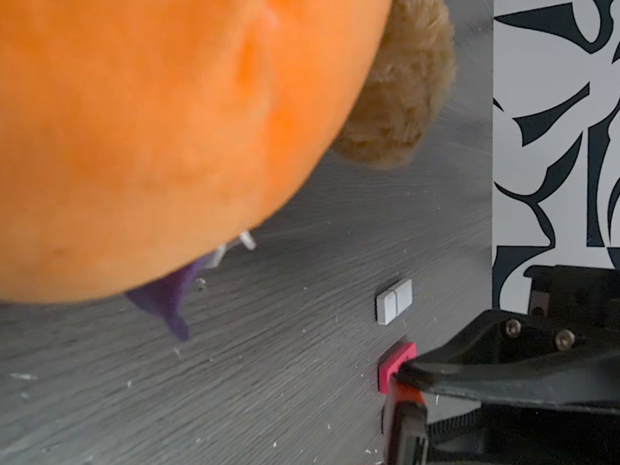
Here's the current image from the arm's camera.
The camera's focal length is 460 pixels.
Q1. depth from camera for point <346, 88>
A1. 7.4 cm.

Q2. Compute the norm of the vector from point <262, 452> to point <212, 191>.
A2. 16.3 cm.

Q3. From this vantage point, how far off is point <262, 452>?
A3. 19.4 cm.

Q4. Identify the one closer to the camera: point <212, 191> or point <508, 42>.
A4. Point <212, 191>.

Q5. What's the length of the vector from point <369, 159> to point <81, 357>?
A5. 11.2 cm.

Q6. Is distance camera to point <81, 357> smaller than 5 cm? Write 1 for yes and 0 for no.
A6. 0

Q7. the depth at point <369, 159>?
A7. 17.5 cm.

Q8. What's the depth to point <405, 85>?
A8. 15.5 cm.

